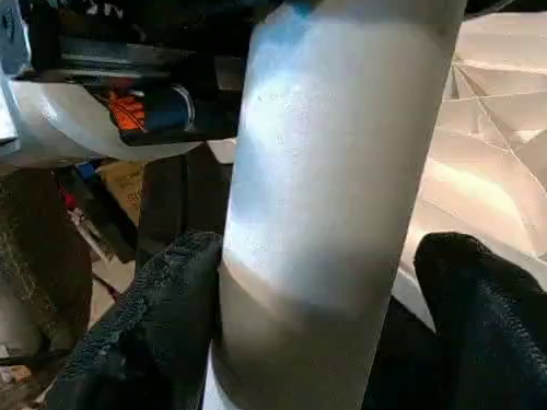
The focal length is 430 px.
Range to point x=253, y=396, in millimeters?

94 millimeters

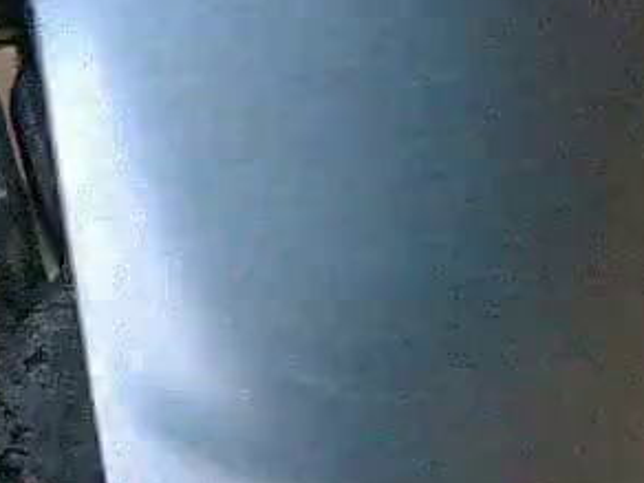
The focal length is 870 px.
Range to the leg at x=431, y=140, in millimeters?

42 millimeters

